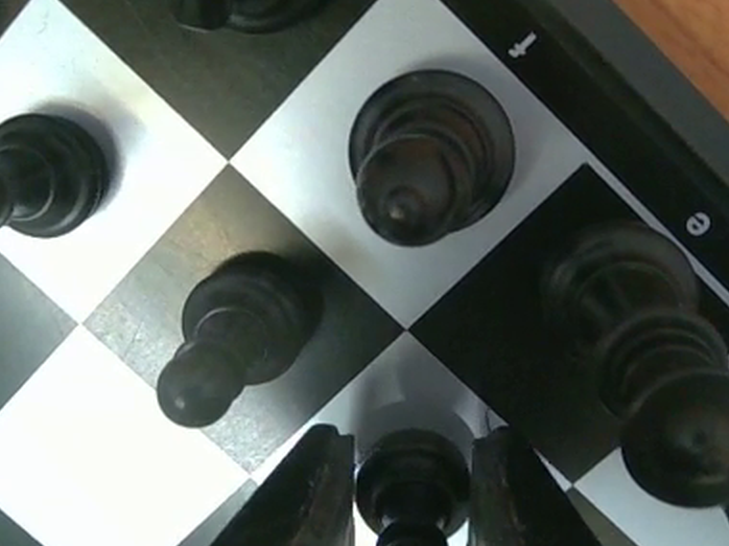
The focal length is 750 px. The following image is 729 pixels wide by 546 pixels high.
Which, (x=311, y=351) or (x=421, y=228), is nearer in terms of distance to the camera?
(x=421, y=228)

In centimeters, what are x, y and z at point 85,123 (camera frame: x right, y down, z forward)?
(-3.5, -1.9, 9.6)

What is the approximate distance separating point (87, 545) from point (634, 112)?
0.321ft

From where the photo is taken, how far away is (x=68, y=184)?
0.303 ft

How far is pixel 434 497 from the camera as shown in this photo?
9.4 cm

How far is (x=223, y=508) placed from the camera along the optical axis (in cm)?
11.1

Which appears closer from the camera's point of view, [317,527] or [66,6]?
[317,527]

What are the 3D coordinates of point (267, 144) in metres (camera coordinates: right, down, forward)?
(-0.012, -0.016, 0.094)

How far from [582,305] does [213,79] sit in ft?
0.170

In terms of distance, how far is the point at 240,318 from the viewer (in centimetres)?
9.1

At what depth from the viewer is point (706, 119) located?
0.285ft

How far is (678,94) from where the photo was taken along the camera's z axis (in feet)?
0.283

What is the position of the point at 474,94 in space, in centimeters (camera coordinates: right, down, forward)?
(1.2, -2.0, 8.3)

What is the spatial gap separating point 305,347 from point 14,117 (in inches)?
1.83

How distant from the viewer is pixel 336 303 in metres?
0.099

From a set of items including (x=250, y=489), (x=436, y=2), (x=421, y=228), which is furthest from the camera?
(x=250, y=489)

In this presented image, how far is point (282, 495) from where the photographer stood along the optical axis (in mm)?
74

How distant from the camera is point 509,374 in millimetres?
99

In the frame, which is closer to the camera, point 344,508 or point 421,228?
point 421,228

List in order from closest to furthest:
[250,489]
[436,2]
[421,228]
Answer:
[421,228] → [436,2] → [250,489]

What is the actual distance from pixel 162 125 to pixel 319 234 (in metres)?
0.024

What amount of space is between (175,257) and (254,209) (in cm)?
1.3

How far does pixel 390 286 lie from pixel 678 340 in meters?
0.040
